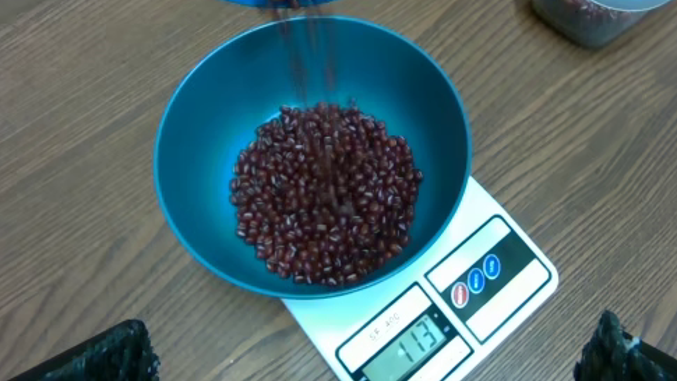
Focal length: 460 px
The surface at 314,370 is at a depth of 29 cm.
The round teal-blue bowl at 193,157 is at a depth of 27 cm.
The flat white square scale at 487,282 is at a depth of 29 cm.
The surface at 546,69 is at a depth of 37 cm.
The surface at 120,53 is at a depth of 41 cm.
The surface at 11,349 is at a depth of 31 cm.
Straight-line distance, the surface at 617,345 to the flat white square scale at 487,282: 21 cm.
The depth of the surface at 617,345 is 8 cm.
